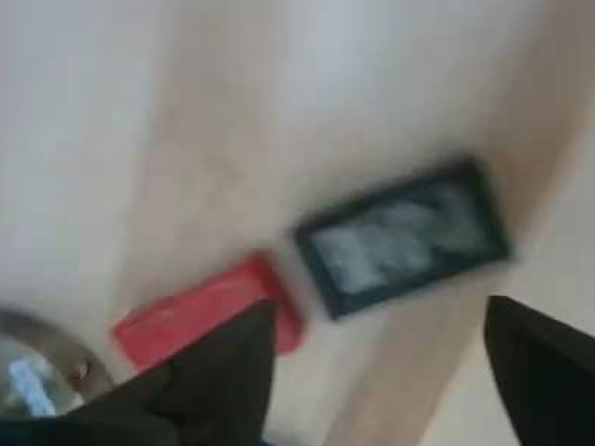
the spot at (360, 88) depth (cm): 14.9
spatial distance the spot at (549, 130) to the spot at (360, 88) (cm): 5.9
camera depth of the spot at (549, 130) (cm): 14.0
